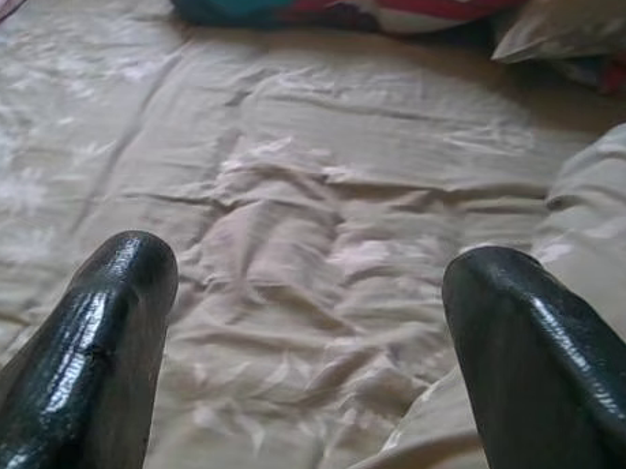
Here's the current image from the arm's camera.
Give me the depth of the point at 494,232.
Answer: about 681 millimetres
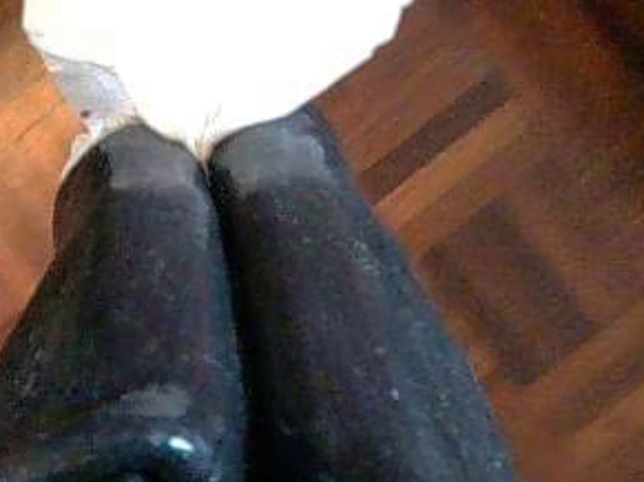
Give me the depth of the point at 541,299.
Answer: about 727 millimetres
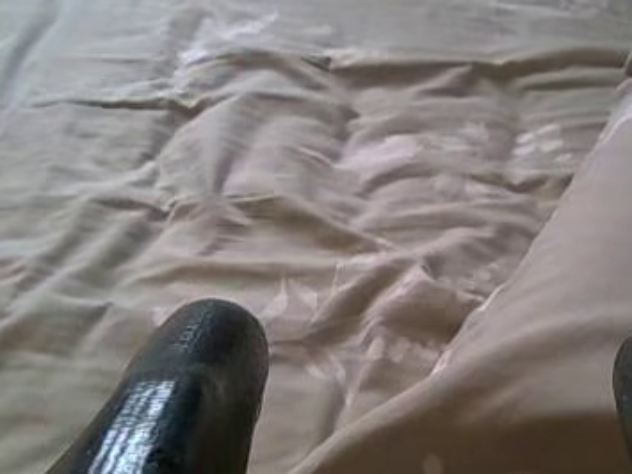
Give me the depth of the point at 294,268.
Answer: about 491 millimetres
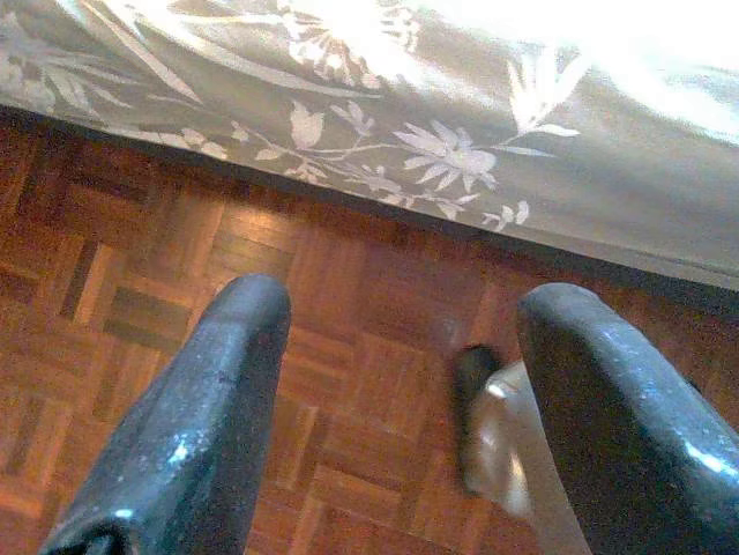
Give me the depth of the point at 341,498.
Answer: about 718 millimetres
